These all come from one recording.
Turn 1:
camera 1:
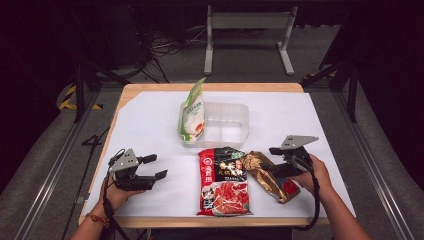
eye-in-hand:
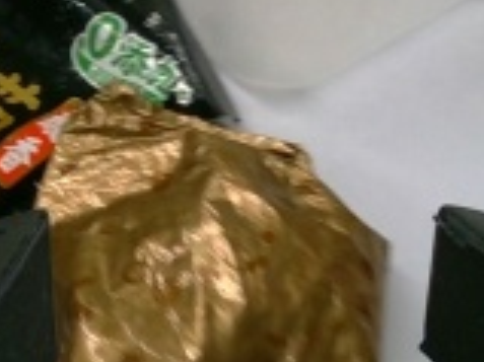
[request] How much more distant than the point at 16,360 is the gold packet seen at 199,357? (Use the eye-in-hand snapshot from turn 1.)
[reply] Roughly 4.9 cm
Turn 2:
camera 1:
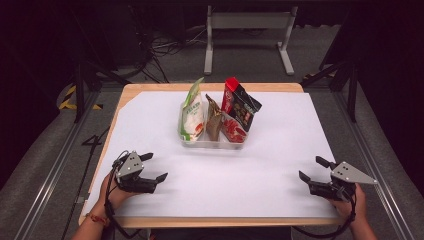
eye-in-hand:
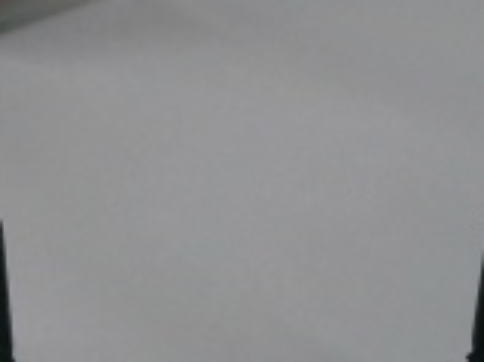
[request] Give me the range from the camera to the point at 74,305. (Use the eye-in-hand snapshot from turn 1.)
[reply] Roughly 13.2 cm
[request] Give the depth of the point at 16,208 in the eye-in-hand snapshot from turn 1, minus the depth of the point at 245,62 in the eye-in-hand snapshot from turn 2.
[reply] -13.3 cm
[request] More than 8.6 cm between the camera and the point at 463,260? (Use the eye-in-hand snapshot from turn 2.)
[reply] Yes
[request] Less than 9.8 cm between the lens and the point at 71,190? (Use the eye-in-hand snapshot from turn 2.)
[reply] No
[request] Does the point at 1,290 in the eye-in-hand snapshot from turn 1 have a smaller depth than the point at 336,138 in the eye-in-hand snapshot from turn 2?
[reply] Yes
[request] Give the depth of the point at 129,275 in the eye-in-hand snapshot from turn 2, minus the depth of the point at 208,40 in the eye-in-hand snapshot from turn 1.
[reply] -2.8 cm
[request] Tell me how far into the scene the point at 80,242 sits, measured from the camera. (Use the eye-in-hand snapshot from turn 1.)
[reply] Roughly 14.5 cm
